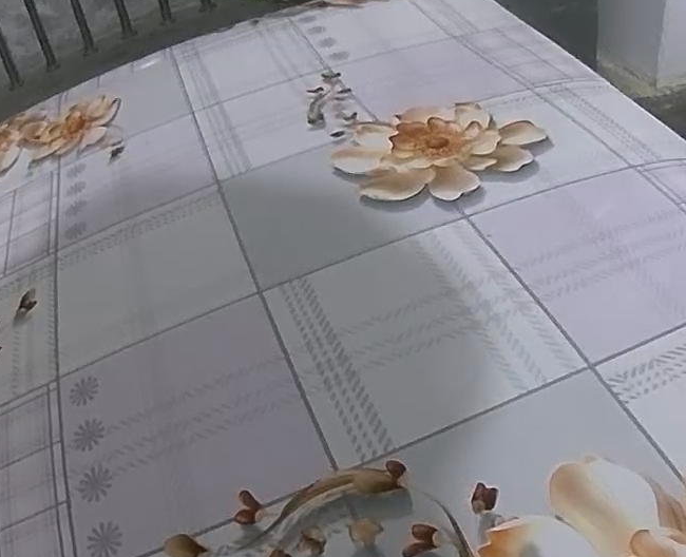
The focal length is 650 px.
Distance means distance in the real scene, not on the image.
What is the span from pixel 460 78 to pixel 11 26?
2.206 meters

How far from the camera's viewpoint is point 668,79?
1.324 meters

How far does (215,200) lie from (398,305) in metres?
0.130

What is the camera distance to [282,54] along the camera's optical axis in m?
0.463

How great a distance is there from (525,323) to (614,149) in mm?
143

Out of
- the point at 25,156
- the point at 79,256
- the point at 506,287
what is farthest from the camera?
the point at 25,156

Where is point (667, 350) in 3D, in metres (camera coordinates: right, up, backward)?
(0.121, -0.023, -0.220)

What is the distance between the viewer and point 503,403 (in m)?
0.215

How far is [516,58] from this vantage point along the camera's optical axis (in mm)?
418

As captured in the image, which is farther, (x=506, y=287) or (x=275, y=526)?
(x=506, y=287)

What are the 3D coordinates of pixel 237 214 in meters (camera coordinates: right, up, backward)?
(-0.053, 0.033, -0.325)

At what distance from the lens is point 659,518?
0.560 ft

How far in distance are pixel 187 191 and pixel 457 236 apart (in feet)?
0.504

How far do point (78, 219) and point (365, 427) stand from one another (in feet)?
0.753

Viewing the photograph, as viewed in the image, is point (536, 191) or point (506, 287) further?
point (536, 191)

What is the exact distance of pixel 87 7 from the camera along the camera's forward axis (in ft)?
6.883

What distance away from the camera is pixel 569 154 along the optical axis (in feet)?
1.060

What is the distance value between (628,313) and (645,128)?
161 mm

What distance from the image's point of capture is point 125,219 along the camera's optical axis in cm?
34.4

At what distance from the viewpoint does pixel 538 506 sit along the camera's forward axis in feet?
0.601

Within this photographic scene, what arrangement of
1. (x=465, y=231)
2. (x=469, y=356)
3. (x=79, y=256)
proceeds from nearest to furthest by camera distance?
(x=469, y=356), (x=465, y=231), (x=79, y=256)

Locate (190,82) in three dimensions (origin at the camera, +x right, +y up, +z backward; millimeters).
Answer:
(-112, 147, -456)

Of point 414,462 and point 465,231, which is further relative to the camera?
point 465,231
